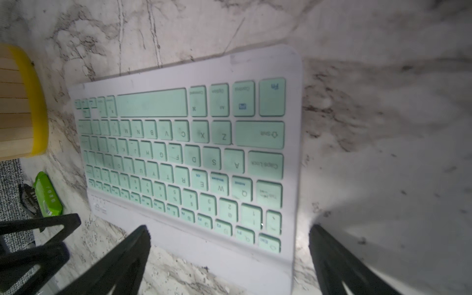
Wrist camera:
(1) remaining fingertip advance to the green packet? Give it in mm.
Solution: 131 mm
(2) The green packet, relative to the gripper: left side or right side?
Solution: Left
